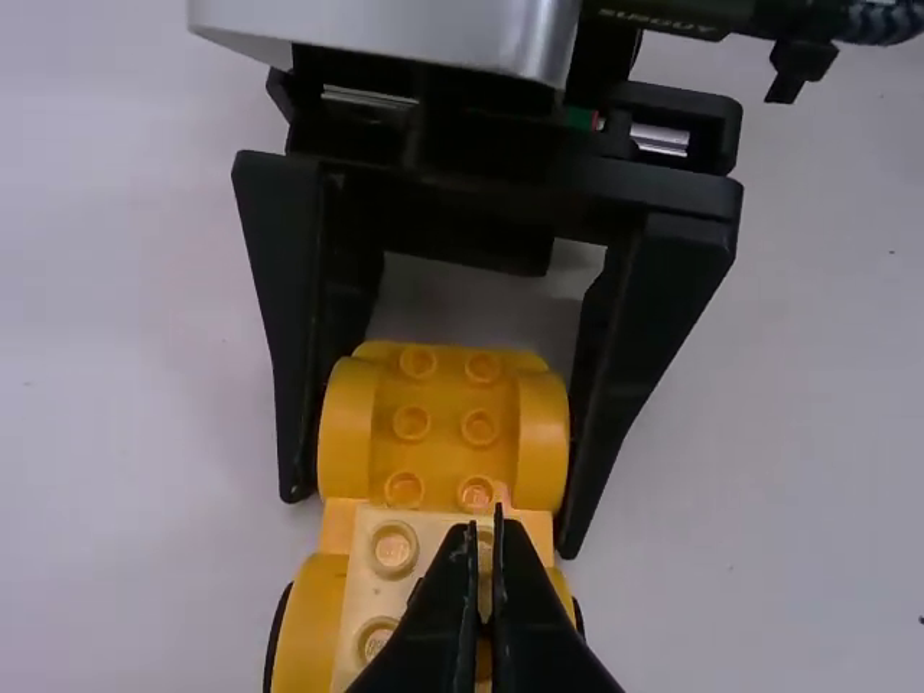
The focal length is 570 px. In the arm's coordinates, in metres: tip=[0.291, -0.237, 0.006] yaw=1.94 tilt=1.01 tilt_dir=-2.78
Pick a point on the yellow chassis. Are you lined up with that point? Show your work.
Yellow chassis: at (445, 455)
Spot straight below the gripper: (475, 597)
Error right in the picture ~ -0.006 m
Error up in the picture ~ 0.026 m
Picture right, in the arm's axes = (cos(yaw), sin(yaw)) = (cos(1.94), sin(1.94)) = (-0.361, 0.933)
Picture up, in the arm's axes = (-sin(yaw), cos(yaw)) = (-0.933, -0.361)
Move = error right * picture right + error up * picture up = -0.006 * (-0.361, 0.933) + 0.026 * (-0.933, -0.361) = (-0.022, -0.015) m
Target = tip + move = (0.291, -0.237) + (-0.022, -0.015) = (0.269, -0.252) m
Distance to move = sqrt((-0.022)**2 + (-0.015)**2) = 0.027 m
Lined up (within 0.02 m)? 0.027 >= 0.02, so no
